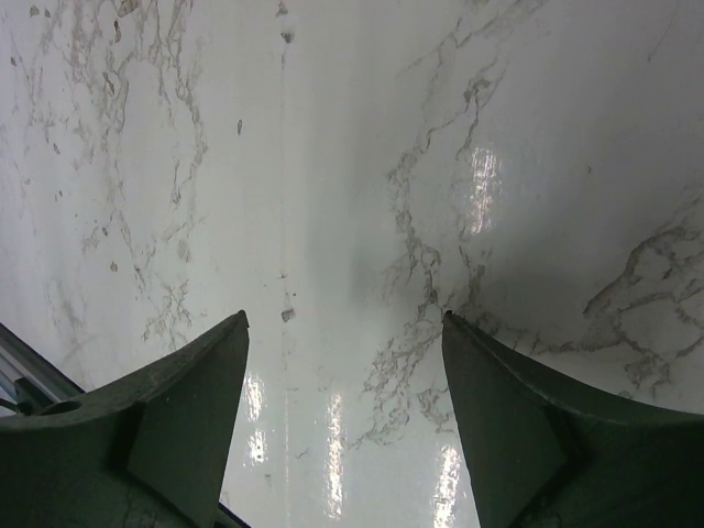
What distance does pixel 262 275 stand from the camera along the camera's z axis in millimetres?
207

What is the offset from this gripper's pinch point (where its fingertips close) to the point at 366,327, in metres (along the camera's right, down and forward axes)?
(0.009, 0.004, 0.027)

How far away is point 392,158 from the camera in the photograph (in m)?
0.153

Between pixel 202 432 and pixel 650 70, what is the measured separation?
14.0 centimetres

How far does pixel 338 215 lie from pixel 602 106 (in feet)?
0.314

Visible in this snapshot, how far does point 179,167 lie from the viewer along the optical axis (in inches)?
9.07

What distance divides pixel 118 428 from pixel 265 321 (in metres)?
0.148

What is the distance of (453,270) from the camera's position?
0.147 m

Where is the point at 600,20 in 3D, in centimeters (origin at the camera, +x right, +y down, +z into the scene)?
(6.4, -6.3, 10.9)

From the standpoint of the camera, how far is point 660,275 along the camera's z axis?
11.2cm

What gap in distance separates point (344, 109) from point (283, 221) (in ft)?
0.187

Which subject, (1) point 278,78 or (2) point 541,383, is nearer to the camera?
(2) point 541,383

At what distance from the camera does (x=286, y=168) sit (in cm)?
18.4

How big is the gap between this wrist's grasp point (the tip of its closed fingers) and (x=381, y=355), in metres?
0.033

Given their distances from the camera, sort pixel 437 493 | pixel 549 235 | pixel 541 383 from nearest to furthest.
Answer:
pixel 541 383 < pixel 549 235 < pixel 437 493

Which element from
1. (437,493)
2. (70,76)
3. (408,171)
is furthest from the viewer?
(70,76)

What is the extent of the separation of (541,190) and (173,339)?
236mm

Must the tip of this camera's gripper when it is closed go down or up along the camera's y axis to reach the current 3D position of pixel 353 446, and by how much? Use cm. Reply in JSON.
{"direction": "down", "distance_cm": 6.2}

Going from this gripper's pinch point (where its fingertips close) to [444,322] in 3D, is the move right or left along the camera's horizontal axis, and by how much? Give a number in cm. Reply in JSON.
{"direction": "right", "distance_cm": 3.3}

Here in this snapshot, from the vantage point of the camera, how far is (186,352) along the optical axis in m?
0.107

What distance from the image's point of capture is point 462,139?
13.6cm

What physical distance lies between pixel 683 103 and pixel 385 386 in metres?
0.133

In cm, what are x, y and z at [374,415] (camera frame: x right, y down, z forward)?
(1.0, 6.4, 18.3)

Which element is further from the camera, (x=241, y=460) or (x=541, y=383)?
(x=241, y=460)

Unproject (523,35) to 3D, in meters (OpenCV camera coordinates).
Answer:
(0.049, -0.065, 0.120)

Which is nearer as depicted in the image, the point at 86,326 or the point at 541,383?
the point at 541,383

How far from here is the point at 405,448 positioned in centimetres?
17.7
